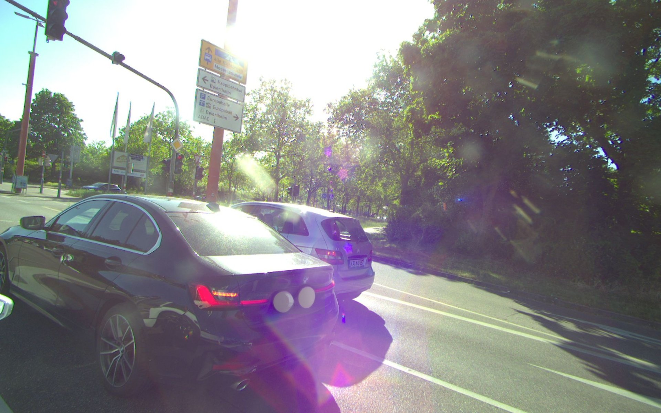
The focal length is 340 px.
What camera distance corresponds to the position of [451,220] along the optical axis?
15963 millimetres

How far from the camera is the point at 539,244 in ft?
40.6

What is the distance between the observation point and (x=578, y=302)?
8.86 meters

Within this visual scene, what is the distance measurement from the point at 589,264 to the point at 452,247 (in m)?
4.87

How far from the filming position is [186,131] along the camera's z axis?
3964 cm

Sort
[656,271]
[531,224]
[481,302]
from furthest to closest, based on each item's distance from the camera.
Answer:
[531,224]
[656,271]
[481,302]

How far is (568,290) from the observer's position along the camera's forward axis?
10.3 meters

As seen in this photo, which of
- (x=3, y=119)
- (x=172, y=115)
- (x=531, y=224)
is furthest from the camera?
(x=3, y=119)

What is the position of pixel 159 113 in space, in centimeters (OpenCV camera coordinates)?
(-1961, -1118, 3861)

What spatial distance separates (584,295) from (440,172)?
6.47 meters

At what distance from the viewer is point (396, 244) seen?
17169 millimetres

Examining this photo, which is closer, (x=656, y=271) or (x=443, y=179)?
(x=656, y=271)

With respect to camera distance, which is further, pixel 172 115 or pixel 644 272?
pixel 172 115

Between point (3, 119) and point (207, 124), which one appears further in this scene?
point (3, 119)

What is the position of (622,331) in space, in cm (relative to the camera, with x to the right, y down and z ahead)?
(594, 228, 693)

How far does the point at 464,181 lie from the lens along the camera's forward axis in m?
13.1

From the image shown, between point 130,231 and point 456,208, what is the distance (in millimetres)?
16345

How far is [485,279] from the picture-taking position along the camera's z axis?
10.6 m

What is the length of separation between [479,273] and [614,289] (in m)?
3.79

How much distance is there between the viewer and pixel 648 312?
826 cm

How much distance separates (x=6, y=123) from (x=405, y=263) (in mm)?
70067

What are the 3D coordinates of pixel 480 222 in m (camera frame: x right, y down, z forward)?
(6.57, 0.29, 15.00)

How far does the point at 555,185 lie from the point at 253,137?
26.7 metres
